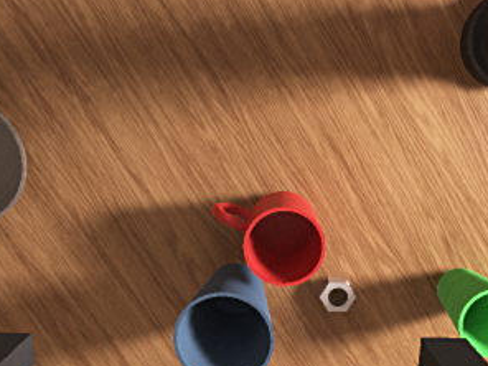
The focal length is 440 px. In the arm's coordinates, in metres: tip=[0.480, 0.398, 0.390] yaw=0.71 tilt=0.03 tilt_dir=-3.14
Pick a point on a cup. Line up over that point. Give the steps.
Cup: pixel (226, 328)
Where the gripper would land: (262, 184)
Offset right in the picture: about -0.033 m
Offset up in the picture: about -0.143 m
Picture right, in the arm's axes = (cos(yaw), sin(yaw)) = (cos(0.71), sin(0.71)) = (0.758, 0.652)
Picture up, in the arm's axes = (-sin(yaw), cos(yaw)) = (-0.652, 0.758)
Move = offset right * picture right + offset up * picture up = -0.033 * (0.758, 0.652) + (-0.143) * (-0.652, 0.758) = (0.068, -0.130) m
Target = tip + move = (0.480, 0.398) + (0.068, -0.130) = (0.548, 0.268) m
Distance to move = sqrt(0.068^2 + (-0.130)^2) = 0.147 m
Lined up before the move (within 0.02 m)? 0.147 >= 0.02, so no
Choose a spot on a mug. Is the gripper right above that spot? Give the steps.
Mug: pixel (277, 238)
Where the gripper would land: (262, 184)
Offset right in the picture: about 0.017 m
Offset up in the picture: about -0.055 m
Picture right, in the arm's axes = (cos(yaw), sin(yaw)) = (cos(0.71), sin(0.71)) = (0.758, 0.652)
Picture up, in the arm's axes = (-sin(yaw), cos(yaw)) = (-0.652, 0.758)
Move = offset right * picture right + offset up * picture up = 0.017 * (0.758, 0.652) + (-0.055) * (-0.652, 0.758) = (0.049, -0.031) m
Target = tip + move = (0.480, 0.398) + (0.049, -0.031) = (0.529, 0.367) m
Distance to move = sqrt(0.049^2 + (-0.031)^2) = 0.058 m
Lined up (within 0.02 m)? 0.058 >= 0.02, so no
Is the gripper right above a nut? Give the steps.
Nut: pixel (342, 302)
Where the gripper would land: (262, 184)
Offset right in the picture: about 0.086 m
Offset up in the picture: about -0.122 m
Picture right, in the arm's axes = (cos(yaw), sin(yaw)) = (cos(0.71), sin(0.71)) = (0.758, 0.652)
Picture up, in the arm's axes = (-sin(yaw), cos(yaw)) = (-0.652, 0.758)
Move = offset right * picture right + offset up * picture up = 0.086 * (0.758, 0.652) + (-0.122) * (-0.652, 0.758) = (0.145, -0.036) m
Target = tip + move = (0.480, 0.398) + (0.145, -0.036) = (0.625, 0.362) m
Distance to move = sqrt(0.145^2 + (-0.036)^2) = 0.149 m
Lined up (within 0.02 m)? 0.149 >= 0.02, so no
